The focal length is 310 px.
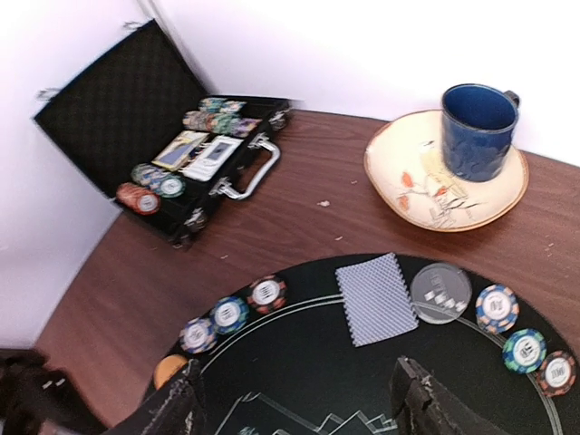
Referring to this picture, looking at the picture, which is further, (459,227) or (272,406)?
(459,227)

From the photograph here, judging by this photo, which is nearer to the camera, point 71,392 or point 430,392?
point 430,392

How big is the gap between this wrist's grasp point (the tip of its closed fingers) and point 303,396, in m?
0.196

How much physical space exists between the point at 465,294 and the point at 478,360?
64 mm

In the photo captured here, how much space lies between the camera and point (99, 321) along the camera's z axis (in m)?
0.373

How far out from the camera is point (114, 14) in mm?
411

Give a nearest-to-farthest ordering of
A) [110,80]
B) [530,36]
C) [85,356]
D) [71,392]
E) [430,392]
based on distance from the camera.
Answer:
[430,392], [71,392], [530,36], [85,356], [110,80]

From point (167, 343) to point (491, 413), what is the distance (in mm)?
351

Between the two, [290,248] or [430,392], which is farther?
[290,248]

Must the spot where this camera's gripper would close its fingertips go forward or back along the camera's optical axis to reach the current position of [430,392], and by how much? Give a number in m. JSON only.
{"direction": "back", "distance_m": 0.025}

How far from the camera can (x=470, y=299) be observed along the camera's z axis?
0.256 meters

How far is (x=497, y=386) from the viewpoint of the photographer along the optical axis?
0.201 metres

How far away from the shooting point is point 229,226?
0.406 m

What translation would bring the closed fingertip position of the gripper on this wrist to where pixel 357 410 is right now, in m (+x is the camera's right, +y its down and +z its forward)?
(0.054, 0.119, 0.138)

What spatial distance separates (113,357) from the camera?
33.1cm

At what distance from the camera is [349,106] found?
471 mm

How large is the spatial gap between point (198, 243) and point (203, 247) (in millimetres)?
12

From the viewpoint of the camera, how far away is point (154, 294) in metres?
0.374

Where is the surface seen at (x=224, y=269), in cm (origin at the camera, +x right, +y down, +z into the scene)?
(-8.6, 6.7, 36.7)

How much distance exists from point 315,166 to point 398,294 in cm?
21.5

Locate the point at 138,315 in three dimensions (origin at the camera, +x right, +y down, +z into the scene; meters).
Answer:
(-0.209, 0.135, 0.361)

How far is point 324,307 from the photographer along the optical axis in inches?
11.79

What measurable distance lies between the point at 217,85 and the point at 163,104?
0.417 ft

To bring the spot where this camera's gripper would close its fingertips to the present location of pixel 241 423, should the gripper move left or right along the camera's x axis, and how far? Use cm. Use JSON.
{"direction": "left", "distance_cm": 5.3}

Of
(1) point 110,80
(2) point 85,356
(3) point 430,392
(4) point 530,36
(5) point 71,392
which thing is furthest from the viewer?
(1) point 110,80

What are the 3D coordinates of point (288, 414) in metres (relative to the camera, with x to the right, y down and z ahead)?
(-0.005, 0.185, 0.244)

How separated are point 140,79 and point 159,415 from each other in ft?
1.848
